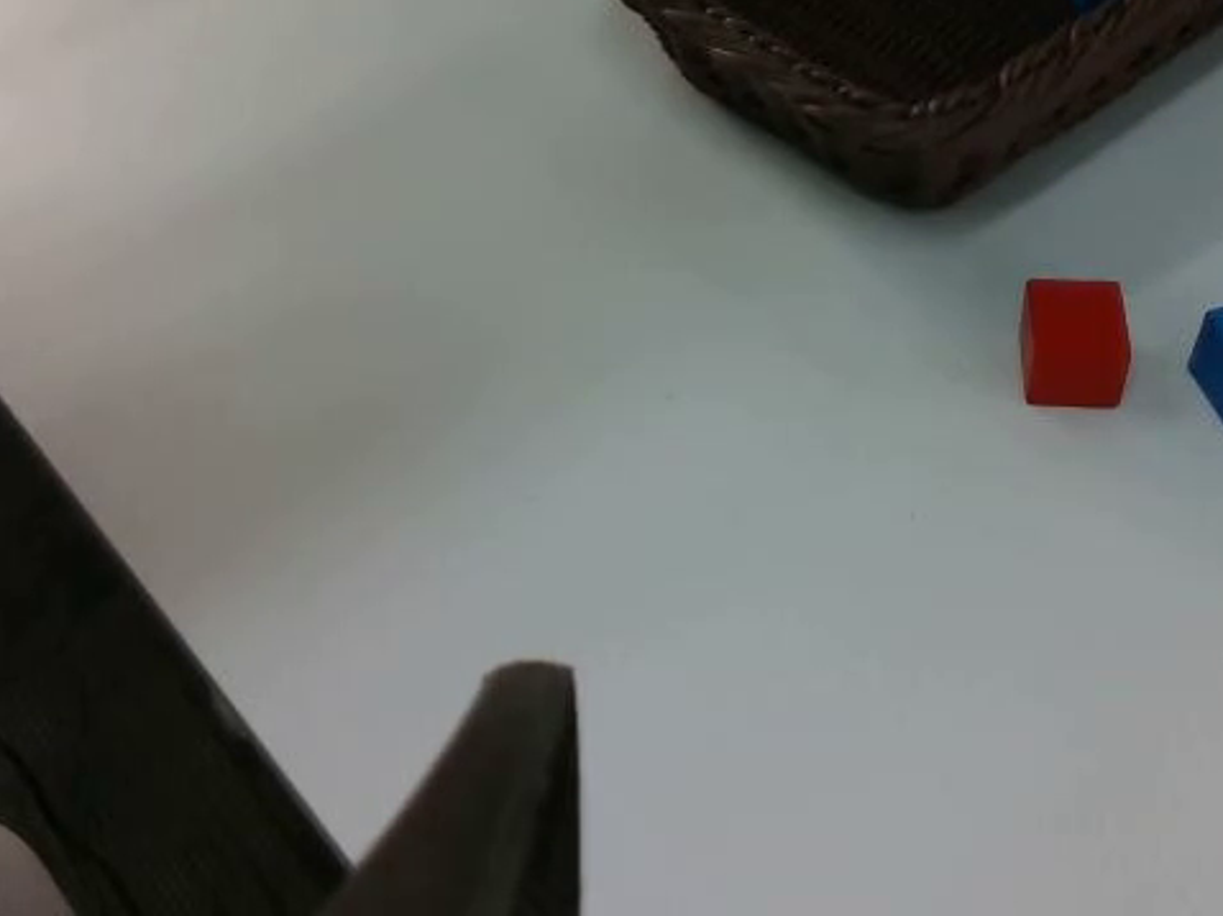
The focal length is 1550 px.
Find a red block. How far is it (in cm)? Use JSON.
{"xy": [1075, 344], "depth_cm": 47.5}
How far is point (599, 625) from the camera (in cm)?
44.8
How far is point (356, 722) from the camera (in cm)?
43.2
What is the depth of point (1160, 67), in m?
0.60
